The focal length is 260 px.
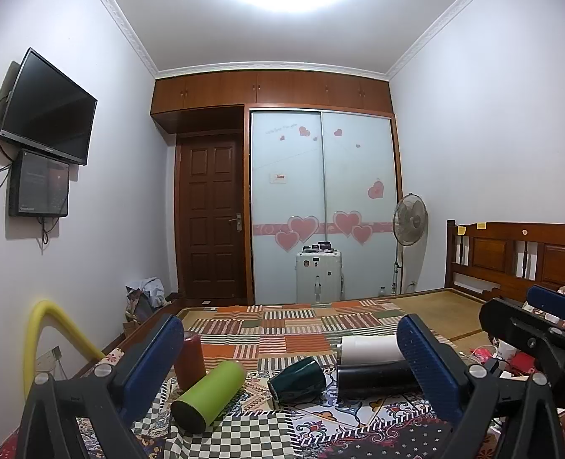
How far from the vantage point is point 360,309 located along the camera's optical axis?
1360mm

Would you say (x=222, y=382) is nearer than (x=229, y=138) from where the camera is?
Yes

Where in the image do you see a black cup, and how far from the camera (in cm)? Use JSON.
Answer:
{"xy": [376, 379], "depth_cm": 35.0}

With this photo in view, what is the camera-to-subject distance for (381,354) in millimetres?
407

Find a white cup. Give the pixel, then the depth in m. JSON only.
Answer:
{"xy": [370, 350], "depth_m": 0.419}

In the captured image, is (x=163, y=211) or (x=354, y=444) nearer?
(x=354, y=444)

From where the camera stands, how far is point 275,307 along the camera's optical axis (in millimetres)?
1464

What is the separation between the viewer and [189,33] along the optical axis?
160.9 cm

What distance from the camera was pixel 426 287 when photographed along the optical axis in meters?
1.948

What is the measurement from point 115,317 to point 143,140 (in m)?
1.609

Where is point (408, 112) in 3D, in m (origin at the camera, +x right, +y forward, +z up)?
(1.197, 2.081, 1.141)

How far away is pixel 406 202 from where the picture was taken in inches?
73.54

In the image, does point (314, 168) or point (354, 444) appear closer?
point (354, 444)

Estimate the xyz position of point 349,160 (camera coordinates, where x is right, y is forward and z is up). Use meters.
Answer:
(0.636, 2.360, 0.669)

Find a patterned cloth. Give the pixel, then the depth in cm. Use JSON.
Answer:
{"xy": [249, 446], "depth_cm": 26.0}

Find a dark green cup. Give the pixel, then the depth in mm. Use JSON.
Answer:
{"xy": [297, 380], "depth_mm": 367}

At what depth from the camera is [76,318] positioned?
1.050 meters

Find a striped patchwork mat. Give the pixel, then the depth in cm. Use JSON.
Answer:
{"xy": [299, 329], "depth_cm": 113.9}

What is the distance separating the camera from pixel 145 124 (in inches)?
83.39

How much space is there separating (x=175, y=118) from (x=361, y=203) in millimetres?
2112

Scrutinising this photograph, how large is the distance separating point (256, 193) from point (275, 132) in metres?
0.614

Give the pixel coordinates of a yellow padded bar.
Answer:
(32, 339)

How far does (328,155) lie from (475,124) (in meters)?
1.386
